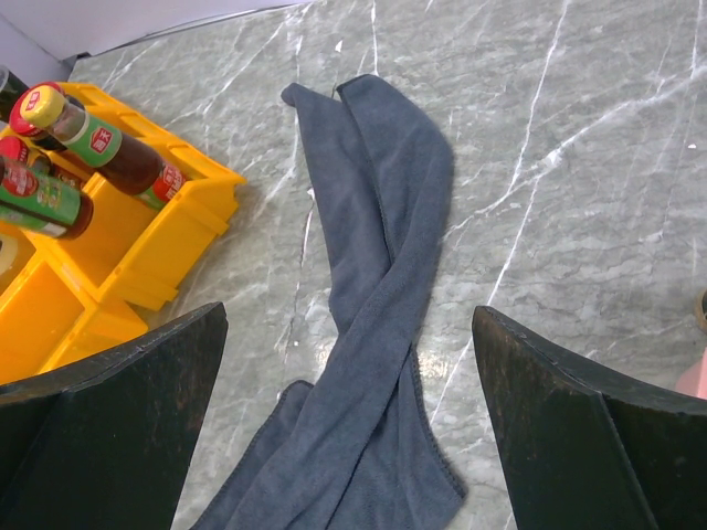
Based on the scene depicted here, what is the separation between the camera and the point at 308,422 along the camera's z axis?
34.2cm

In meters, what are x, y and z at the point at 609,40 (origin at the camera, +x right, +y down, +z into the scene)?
(0.230, -0.207, 0.400)

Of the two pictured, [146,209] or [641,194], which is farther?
[146,209]

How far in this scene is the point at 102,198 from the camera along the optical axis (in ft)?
1.518

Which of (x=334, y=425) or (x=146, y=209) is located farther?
(x=146, y=209)

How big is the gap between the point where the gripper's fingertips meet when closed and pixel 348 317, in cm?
21.6

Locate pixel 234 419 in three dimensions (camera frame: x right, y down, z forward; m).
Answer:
(-0.116, 0.143, 0.394)

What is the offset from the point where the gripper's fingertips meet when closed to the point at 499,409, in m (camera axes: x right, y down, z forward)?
(0.044, 0.022, -0.029)

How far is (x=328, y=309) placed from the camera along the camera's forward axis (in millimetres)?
401

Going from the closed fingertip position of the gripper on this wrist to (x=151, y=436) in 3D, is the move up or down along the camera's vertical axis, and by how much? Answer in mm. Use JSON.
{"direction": "down", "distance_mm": 22}

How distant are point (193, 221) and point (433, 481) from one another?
1.064 ft

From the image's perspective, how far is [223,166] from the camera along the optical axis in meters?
0.469

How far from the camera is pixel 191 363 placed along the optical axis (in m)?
0.123

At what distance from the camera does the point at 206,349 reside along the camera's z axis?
134mm

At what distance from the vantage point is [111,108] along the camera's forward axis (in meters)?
0.543

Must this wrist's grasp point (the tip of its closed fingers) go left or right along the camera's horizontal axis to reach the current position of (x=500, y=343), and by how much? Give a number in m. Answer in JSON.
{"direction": "right", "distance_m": 0.044}

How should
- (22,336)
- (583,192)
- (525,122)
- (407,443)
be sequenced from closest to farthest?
(407,443) → (583,192) → (525,122) → (22,336)

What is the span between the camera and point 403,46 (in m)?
0.484

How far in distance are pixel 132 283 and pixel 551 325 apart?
0.376 metres

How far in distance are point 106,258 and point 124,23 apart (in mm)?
424

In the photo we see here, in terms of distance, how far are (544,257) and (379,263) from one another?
0.135 meters

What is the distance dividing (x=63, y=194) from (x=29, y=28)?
20.58 inches

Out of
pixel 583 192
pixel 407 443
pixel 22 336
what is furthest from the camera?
pixel 22 336

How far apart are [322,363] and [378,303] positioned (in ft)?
0.268

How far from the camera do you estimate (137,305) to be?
482 millimetres

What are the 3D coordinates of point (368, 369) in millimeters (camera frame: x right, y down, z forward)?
(5, 84, 344)

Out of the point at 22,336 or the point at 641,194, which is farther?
the point at 22,336
